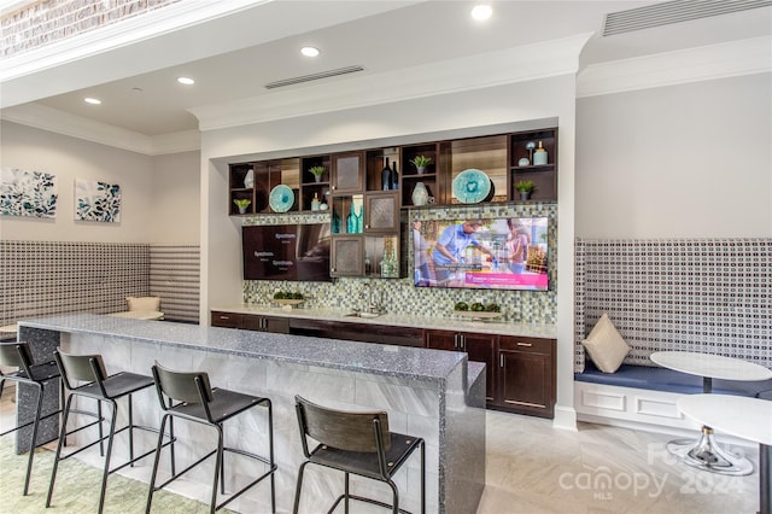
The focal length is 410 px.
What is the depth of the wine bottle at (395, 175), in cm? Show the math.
Endpoints: (395, 161), (395, 189)
True span: about 30.1 cm
Span in the image = 189 - 161 = 28 px
Distance from the camera = focal length * true span / span in the image = 410 * 30.1 / 28 = 440.8 cm
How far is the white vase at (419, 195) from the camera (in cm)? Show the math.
Endpoints: (420, 181), (420, 206)
True span: about 25.1 cm
Span in the image = 206 - 181 = 25 px
Distance from the camera = focal length * true span / span in the image = 410 * 25.1 / 25 = 411.6 cm
